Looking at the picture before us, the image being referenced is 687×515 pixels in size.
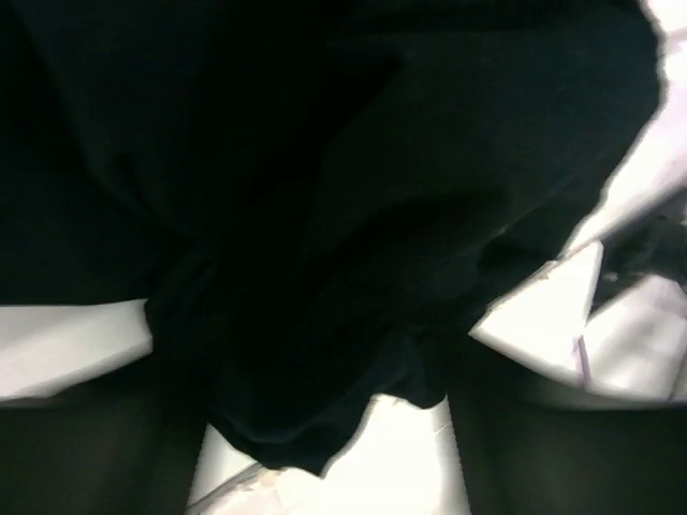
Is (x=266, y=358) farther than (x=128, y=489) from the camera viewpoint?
Yes

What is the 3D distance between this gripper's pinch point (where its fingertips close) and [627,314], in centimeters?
56.7

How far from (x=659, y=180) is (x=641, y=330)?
27.6 cm

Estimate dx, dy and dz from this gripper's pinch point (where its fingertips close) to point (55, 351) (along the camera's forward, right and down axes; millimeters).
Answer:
(19, -111, 12)

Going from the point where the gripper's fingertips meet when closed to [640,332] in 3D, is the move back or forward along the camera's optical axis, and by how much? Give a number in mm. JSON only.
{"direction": "forward", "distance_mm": 478}

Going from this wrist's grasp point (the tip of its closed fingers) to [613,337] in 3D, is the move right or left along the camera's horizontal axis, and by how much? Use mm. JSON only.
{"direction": "right", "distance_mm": 366}

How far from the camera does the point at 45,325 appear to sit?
164 mm

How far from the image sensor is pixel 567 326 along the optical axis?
0.452m

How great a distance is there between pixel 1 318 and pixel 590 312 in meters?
0.522

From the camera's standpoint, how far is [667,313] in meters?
0.679

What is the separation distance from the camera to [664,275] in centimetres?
44.6

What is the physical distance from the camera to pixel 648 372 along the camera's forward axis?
2.478 ft

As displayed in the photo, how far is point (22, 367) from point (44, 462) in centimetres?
16.6

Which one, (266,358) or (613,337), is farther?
(613,337)

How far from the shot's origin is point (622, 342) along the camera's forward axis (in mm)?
596

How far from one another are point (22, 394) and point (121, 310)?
48 mm

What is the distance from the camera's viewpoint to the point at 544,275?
1.236 ft

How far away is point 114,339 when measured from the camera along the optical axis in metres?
0.178

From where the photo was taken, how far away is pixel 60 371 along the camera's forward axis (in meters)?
0.171

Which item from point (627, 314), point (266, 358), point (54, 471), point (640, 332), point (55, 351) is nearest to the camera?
point (54, 471)

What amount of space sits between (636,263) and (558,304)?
0.414 feet

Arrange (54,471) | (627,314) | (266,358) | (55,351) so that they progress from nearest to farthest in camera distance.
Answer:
(54,471)
(266,358)
(55,351)
(627,314)

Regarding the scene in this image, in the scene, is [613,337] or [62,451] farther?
[613,337]

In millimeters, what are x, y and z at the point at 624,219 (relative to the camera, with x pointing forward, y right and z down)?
(441, 291, -44)

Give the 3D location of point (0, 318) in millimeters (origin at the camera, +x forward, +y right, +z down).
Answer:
(152, -129, 21)

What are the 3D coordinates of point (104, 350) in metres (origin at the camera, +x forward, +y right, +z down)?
(0.177, -0.105, 0.038)
